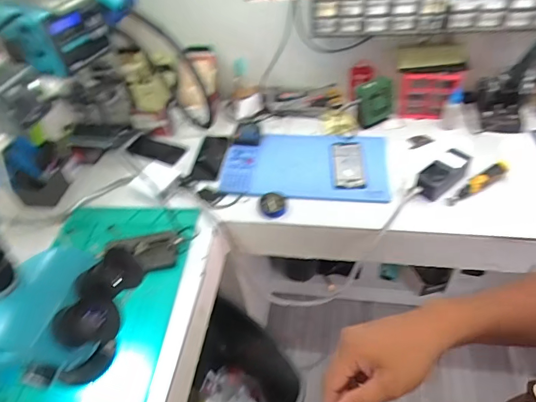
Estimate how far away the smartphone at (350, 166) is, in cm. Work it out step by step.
Edge pixels: (348, 142), (348, 189)
True size across the line of sight ≈ 11.0 cm
Apparent size = 189 - 142 = 47 px
Focal length ≈ 390 px
Depth = focal length * true size / apparent size = 390 * 11.0 / 47 = 91.3 cm
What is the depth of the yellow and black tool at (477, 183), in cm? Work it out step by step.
Edge pixels: (446, 202), (508, 165)
True size across the line of sight ≈ 15.3 cm
Apparent size = sqrt((508 - 446)^2 + (202 - 165)^2) = 72 px
Depth = focal length * true size / apparent size = 390 * 15.3 / 72 = 82.9 cm
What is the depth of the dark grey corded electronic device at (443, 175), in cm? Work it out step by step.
Edge pixels: (420, 194), (468, 155)
True size across the line of sight ≈ 13.4 cm
Apparent size = sqrt((468 - 420)^2 + (194 - 155)^2) = 62 px
Depth = focal length * true size / apparent size = 390 * 13.4 / 62 = 84.3 cm
